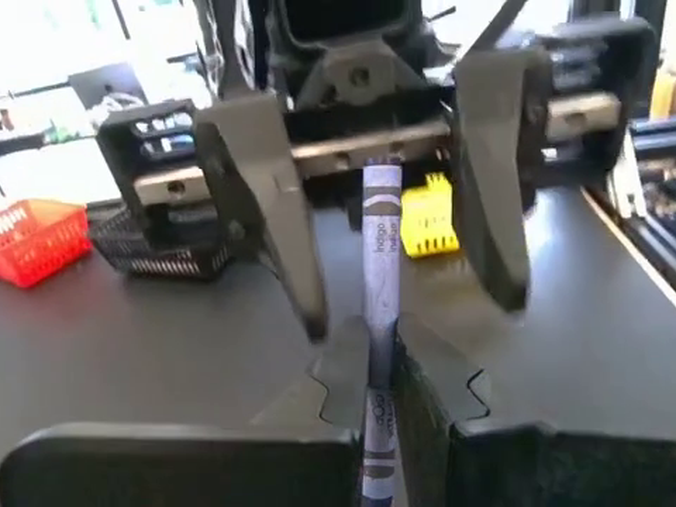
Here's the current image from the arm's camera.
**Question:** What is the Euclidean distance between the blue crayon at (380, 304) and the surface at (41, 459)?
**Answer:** Roughly 7 centimetres in a straight line.

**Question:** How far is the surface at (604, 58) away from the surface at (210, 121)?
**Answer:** Just about 13 centimetres.

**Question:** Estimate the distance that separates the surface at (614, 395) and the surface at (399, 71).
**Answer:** Somewhere around 22 centimetres.

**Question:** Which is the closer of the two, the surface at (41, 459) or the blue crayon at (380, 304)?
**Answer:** The surface at (41, 459) is nearer.

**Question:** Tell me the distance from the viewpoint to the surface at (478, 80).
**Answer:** About 13 centimetres.

